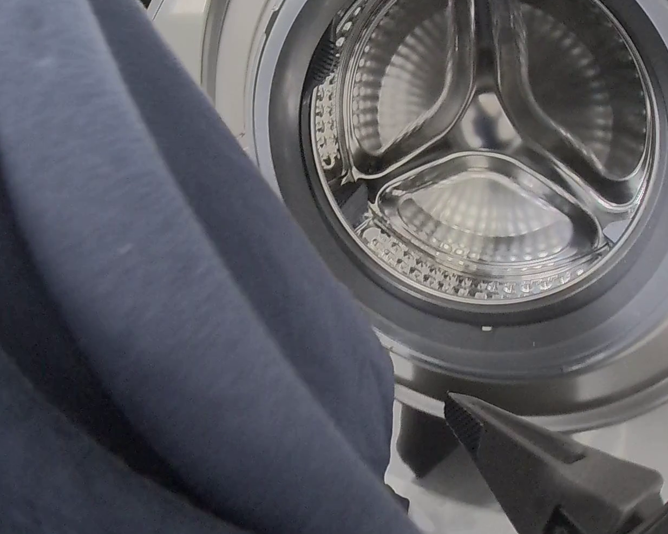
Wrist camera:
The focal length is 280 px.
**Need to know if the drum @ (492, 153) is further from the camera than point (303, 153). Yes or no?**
yes

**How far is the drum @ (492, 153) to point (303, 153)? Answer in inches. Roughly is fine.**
They're about 11 in apart.

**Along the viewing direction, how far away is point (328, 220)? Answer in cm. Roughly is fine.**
Somewhere near 30 cm.

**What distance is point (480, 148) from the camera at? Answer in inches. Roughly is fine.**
I'd say 15 in.

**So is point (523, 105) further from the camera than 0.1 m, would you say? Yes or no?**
yes

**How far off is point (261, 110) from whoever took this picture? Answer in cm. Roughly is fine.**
About 20 cm.

